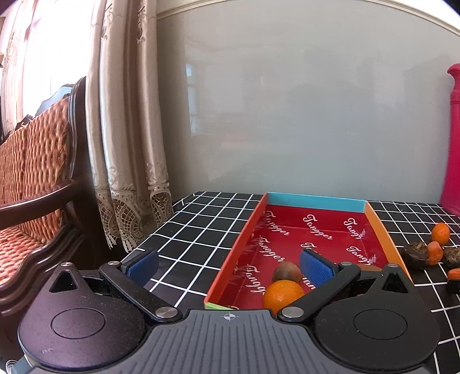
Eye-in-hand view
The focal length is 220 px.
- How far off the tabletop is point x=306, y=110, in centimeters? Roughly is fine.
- It's 20 centimetres up.
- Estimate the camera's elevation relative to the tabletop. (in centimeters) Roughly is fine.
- The camera is at 18 centimetres.
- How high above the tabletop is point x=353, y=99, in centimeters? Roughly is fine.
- It's 24 centimetres up.
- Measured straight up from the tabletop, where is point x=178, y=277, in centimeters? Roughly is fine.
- Its height is 0 centimetres.
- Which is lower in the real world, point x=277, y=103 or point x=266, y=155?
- It's point x=266, y=155.
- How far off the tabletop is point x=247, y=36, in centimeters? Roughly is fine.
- It's 40 centimetres up.
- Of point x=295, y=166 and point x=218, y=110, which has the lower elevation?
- Point x=295, y=166 is lower.
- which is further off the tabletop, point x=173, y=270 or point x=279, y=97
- Point x=279, y=97 is higher.
